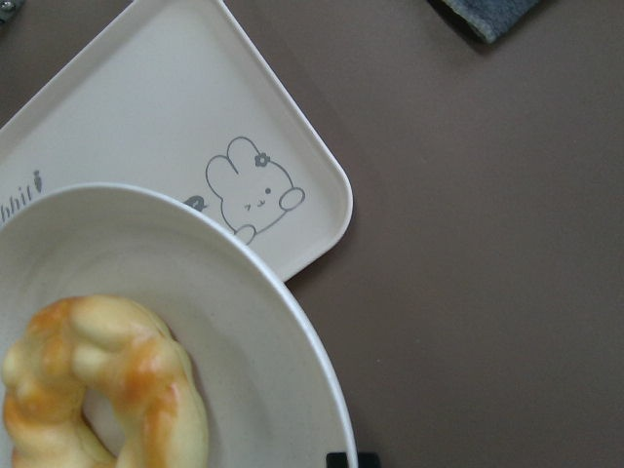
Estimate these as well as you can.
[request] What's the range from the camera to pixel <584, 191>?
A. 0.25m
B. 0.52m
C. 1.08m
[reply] A. 0.25m
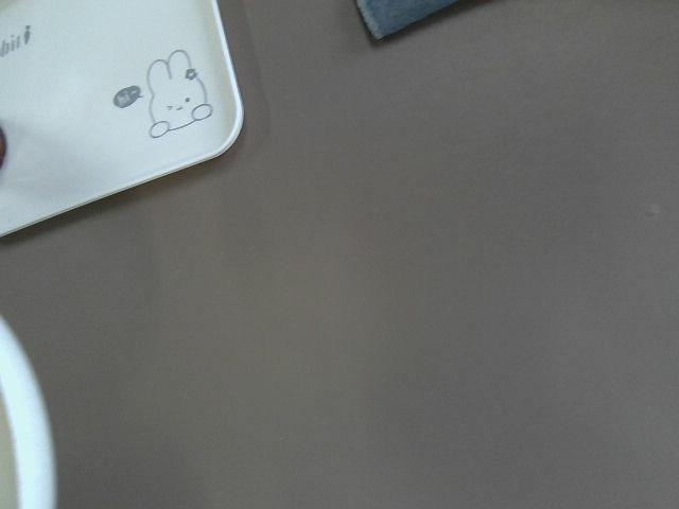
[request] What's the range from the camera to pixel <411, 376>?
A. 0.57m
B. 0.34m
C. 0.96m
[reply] B. 0.34m
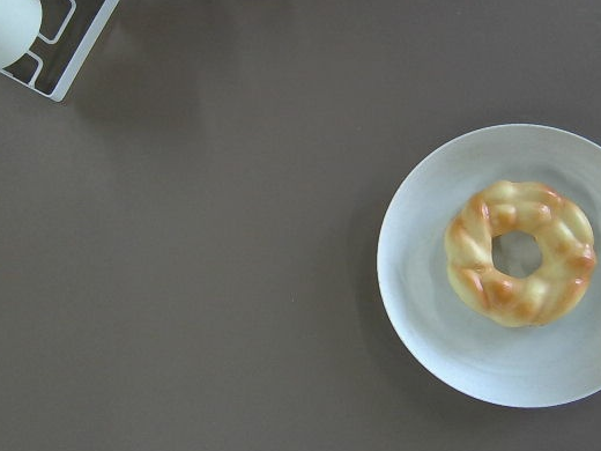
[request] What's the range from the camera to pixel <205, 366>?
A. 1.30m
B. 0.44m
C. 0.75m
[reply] B. 0.44m
